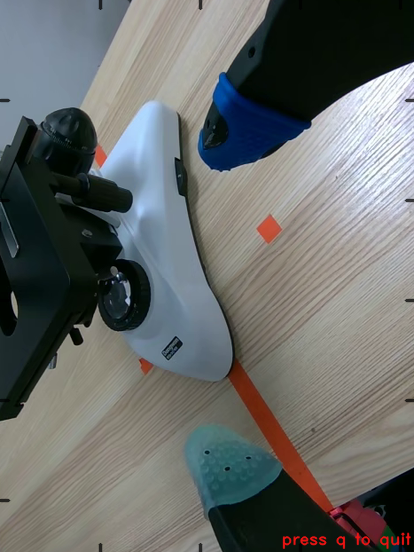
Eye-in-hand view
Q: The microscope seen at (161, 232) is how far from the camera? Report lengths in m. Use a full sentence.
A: Measured from the camera, the microscope seen at (161, 232) is 0.328 m away.
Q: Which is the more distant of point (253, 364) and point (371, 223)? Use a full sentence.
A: Ranking point (253, 364) and point (371, 223) by depth, the farther comes out as point (253, 364).
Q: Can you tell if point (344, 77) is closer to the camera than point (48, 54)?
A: yes
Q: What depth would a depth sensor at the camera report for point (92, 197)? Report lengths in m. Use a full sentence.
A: The z-distance from the camera to point (92, 197) is 0.278 m.
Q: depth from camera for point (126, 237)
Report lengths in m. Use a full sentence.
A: Looking through the camera, point (126, 237) is about 0.335 m away.
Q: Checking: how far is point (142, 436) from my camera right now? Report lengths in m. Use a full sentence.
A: Seen from the camera, point (142, 436) lies at a depth of 0.409 m.
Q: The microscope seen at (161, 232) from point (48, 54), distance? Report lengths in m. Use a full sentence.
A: Taking depth into account, the microscope seen at (161, 232) and point (48, 54) are 1.256 m apart.
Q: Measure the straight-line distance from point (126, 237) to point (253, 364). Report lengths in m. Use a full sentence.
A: The straight-line distance between point (126, 237) and point (253, 364) is 0.170 m.
